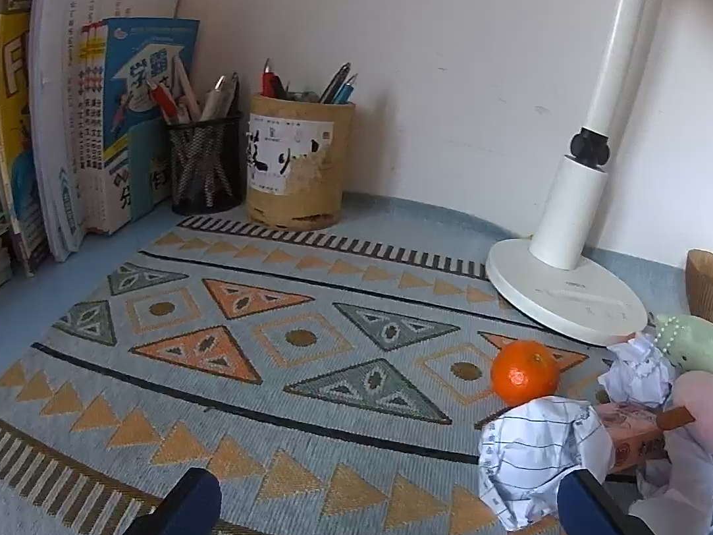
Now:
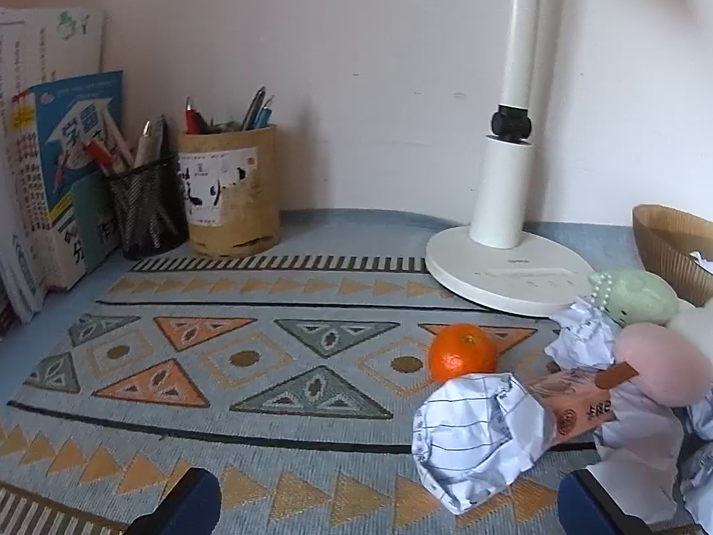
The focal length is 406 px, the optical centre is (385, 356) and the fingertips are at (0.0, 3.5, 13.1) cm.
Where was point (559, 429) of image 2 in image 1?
[615, 461]
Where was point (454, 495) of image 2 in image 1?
[513, 512]
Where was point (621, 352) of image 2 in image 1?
[680, 396]
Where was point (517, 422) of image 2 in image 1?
[588, 451]
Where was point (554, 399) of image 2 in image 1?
[612, 431]
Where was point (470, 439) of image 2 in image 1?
[541, 460]
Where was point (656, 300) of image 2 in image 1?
out of view
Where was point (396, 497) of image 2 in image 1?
[452, 506]
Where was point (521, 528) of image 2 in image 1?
out of view
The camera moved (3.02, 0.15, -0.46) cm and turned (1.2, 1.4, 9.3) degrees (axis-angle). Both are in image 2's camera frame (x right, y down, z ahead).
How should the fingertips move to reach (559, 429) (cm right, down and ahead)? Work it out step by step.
Match in image 1: (615, 461)
Lens distortion: too large to triangulate
Depth by eye ≈ 16.7 cm
Right of the camera ≈ 7.7 cm
Down from the camera ≈ 3.3 cm
From the fingertips = (right, down, depth) − fingertips = (7.7, 3.3, 16.7) − (0.0, 3.5, 13.1) = (7.7, -0.2, 3.6) cm
Between the fingers? no
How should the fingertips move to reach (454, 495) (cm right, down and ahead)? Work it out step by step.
Match in image 1: (513, 512)
Lens distortion: too large to triangulate
Depth by eye ≈ 15.4 cm
Right of the camera ≈ 2.7 cm
Down from the camera ≈ 5.5 cm
From the fingertips = (right, down, depth) − fingertips = (2.7, 5.5, 15.4) − (0.0, 3.5, 13.1) = (2.7, 2.0, 2.3) cm
Between the fingers? no
